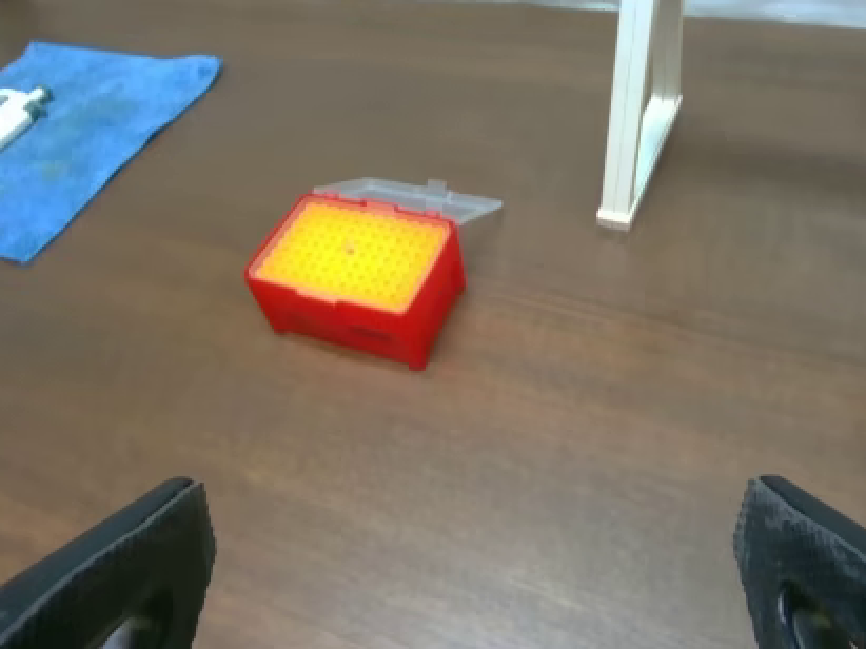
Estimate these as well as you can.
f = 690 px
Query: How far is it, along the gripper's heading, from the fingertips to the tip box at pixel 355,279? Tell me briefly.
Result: 31.4 cm ahead.
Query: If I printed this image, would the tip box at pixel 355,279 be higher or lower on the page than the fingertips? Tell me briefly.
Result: In the image, the tip box at pixel 355,279 appears higher than the fingertips.
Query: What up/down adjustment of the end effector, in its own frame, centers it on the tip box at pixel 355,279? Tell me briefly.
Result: Shift 13.4 cm down.
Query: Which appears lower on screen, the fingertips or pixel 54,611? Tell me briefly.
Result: In the photo, pixel 54,611 appears lower than the fingertips.
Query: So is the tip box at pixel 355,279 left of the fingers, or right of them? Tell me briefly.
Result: From what I can see, left.
